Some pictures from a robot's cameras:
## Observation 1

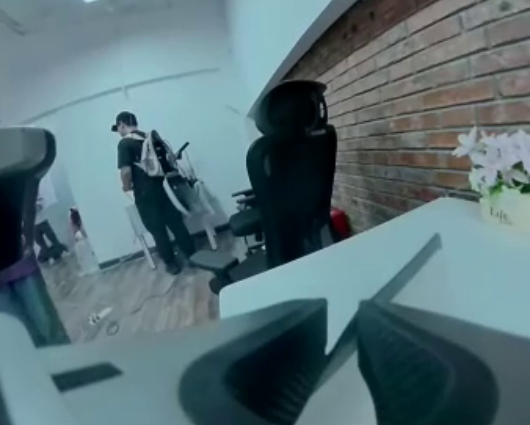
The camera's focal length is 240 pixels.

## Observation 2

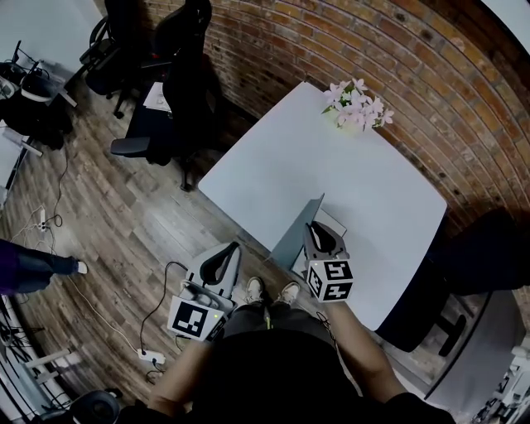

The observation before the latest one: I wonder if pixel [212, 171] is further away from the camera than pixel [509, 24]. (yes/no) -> Yes
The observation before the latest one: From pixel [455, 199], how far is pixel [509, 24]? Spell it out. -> Forty-five centimetres
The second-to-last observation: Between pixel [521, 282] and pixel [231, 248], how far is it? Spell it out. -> Two hundred sixty-eight centimetres
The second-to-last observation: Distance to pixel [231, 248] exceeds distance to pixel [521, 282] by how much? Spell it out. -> Two hundred fifty-seven centimetres
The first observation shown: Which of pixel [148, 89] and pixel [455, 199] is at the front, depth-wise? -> Pixel [455, 199]
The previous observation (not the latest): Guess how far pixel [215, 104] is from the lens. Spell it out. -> Three hundred one centimetres
